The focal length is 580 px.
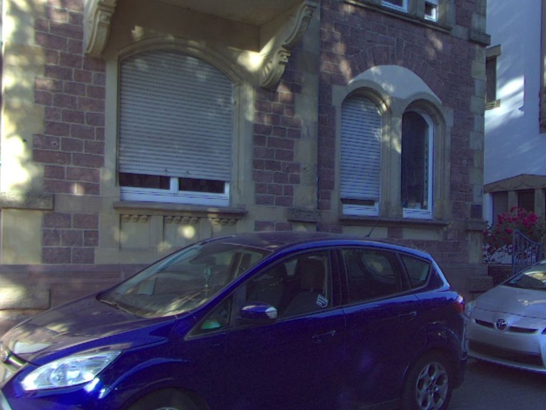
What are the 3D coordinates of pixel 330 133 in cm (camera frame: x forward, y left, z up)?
(928, -91, 107)

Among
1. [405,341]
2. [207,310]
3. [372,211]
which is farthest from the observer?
[372,211]

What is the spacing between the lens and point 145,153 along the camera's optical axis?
7.50 meters

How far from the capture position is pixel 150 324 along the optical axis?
3.65 meters

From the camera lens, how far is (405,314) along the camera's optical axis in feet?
16.2

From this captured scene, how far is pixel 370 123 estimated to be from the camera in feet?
33.1

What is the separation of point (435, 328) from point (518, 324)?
72.9 inches

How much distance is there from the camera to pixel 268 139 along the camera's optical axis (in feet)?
27.3

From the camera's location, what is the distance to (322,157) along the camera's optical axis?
9212 millimetres

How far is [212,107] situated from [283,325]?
14.9 ft

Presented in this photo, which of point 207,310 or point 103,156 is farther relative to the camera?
point 103,156

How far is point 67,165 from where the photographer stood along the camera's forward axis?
6.74 meters

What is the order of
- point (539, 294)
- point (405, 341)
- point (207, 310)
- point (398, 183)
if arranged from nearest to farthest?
point (207, 310), point (405, 341), point (539, 294), point (398, 183)

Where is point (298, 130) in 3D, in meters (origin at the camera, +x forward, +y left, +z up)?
(8.63, -0.37, 1.06)

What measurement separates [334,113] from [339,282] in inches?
206

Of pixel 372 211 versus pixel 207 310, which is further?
pixel 372 211

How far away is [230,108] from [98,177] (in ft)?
7.13

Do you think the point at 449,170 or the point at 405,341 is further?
the point at 449,170

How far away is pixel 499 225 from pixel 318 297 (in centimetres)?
1074

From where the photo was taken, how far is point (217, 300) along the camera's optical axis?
12.9ft

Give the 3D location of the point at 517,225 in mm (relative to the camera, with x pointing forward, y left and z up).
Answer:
(13329, -5509, -466)

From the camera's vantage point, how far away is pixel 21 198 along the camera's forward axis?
6.35m

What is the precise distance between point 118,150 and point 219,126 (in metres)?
1.52
